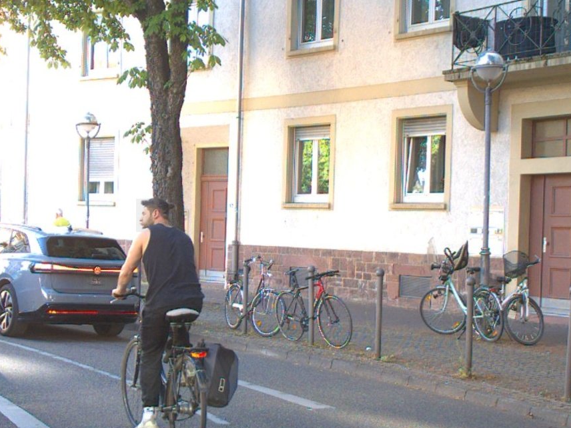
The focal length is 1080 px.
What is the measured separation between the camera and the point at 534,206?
18317mm

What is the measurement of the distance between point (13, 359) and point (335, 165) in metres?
10.6

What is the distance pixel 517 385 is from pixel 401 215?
31.3 feet

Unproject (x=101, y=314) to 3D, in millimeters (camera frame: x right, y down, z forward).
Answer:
(-2522, 1305, 14587)

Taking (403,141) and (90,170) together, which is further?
(90,170)

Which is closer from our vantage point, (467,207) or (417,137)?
(467,207)

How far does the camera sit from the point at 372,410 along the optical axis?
9.55 meters

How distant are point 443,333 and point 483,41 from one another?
16.7 ft

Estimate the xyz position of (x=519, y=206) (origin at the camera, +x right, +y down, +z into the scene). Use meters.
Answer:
(3.89, -0.12, 18.23)

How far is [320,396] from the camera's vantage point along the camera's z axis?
33.8 feet

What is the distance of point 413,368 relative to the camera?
1225 centimetres

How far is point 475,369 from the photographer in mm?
11669

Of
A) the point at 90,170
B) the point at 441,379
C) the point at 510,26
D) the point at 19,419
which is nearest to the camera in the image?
the point at 19,419

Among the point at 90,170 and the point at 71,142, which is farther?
the point at 71,142

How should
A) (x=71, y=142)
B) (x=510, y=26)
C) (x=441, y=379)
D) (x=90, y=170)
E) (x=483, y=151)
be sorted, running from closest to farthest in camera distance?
(x=441, y=379), (x=510, y=26), (x=483, y=151), (x=90, y=170), (x=71, y=142)

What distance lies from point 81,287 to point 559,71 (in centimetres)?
808

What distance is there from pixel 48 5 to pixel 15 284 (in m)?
8.07

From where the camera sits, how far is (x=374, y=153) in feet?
68.6

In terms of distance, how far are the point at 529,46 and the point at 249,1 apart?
8.24 meters

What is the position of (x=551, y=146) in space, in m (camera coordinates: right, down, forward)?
(4.47, -1.09, 18.52)

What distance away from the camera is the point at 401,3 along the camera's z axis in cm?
2060

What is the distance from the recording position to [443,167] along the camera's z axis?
807 inches

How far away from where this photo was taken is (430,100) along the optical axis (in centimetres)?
1985
